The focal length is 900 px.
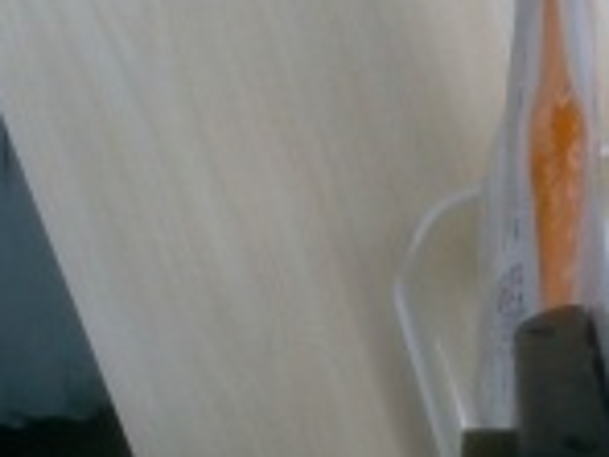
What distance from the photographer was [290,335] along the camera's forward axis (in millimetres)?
356

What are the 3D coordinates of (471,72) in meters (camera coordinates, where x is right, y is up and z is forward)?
(0.063, 0.059, 0.336)

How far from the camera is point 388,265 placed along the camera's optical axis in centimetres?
34.6

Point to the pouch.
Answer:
(557, 133)

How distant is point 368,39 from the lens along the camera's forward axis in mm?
344

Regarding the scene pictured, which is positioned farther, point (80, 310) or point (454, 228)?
point (80, 310)

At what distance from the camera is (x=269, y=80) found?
353 millimetres

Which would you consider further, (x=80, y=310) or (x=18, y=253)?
(x=18, y=253)

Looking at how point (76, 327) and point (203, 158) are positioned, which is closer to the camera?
point (203, 158)

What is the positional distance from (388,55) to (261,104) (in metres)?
0.052

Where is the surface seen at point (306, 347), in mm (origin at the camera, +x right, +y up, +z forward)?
(2, -47, 354)

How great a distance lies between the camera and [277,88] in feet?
1.157

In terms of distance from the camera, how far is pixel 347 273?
349 millimetres

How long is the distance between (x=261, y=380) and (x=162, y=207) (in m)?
0.076

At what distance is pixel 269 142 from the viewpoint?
0.354 m

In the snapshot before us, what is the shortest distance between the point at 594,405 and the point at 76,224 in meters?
0.309

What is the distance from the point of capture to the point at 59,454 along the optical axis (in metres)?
0.537
